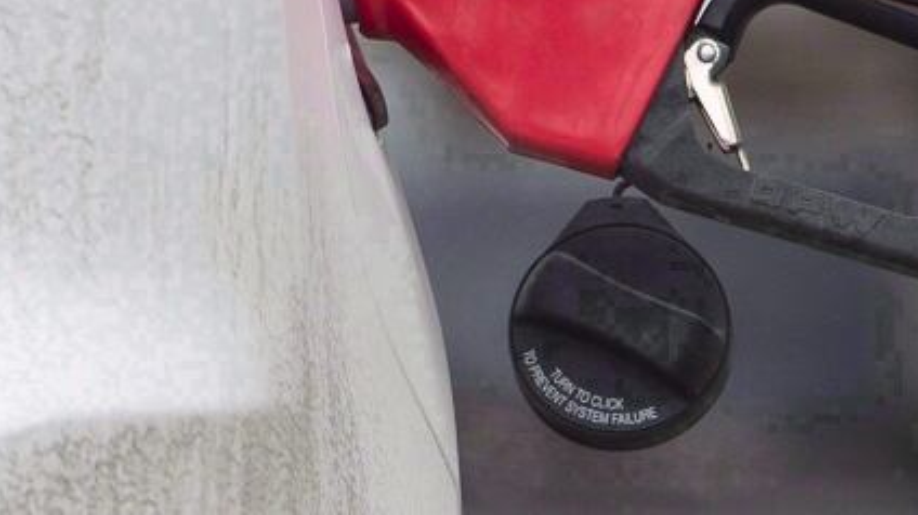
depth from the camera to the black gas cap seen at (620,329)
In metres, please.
Around 1.18 m
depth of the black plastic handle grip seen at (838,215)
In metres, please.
Around 1.15 m
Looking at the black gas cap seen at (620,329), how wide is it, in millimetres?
Around 70 mm
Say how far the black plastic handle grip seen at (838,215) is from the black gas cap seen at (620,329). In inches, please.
Around 3 in
